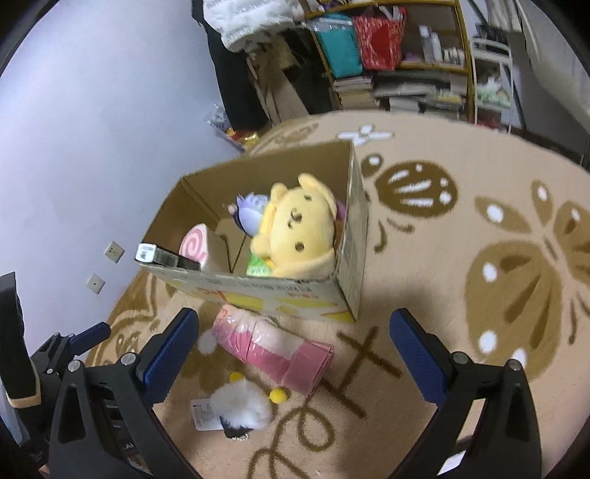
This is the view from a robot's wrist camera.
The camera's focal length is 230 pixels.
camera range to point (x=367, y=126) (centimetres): 40.7
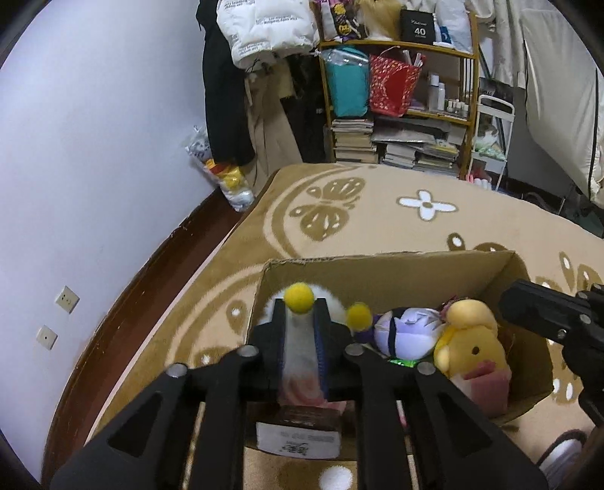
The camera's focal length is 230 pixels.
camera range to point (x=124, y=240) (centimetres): 78.6
